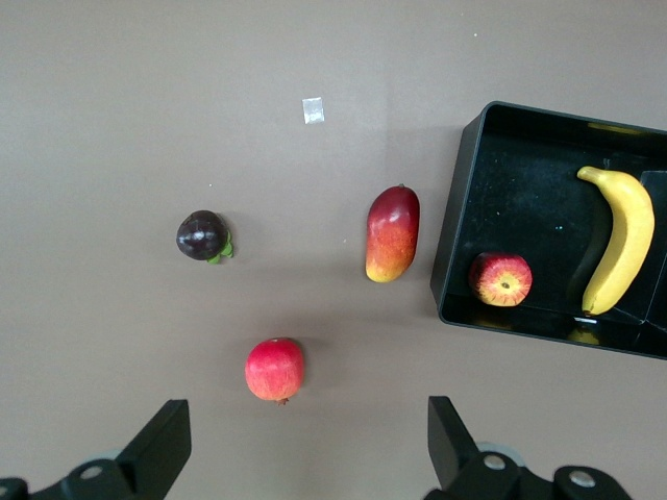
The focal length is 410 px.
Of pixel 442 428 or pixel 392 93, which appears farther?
pixel 392 93

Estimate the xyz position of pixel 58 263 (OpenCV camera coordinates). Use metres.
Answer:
(-0.380, 0.012, 0.548)

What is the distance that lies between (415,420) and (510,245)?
0.282 metres

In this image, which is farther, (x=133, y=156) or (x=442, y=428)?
(x=133, y=156)

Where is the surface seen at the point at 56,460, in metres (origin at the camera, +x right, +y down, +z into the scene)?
(-0.424, 0.313, 0.607)

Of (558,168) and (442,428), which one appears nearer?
(442,428)

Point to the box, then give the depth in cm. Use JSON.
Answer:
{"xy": [459, 199], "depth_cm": 44.8}

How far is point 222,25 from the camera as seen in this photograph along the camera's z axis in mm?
486

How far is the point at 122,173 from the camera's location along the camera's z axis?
1.714ft

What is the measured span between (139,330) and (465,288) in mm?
455

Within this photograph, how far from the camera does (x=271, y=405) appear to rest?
1.911ft

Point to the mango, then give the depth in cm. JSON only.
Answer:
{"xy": [394, 232], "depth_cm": 47.4}

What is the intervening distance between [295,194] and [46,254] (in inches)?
13.86

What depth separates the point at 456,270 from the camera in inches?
21.21

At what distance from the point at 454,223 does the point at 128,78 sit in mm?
436

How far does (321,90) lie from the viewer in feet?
1.636

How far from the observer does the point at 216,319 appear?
1.832 feet

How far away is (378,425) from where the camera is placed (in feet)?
1.919

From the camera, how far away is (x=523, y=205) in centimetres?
52.2
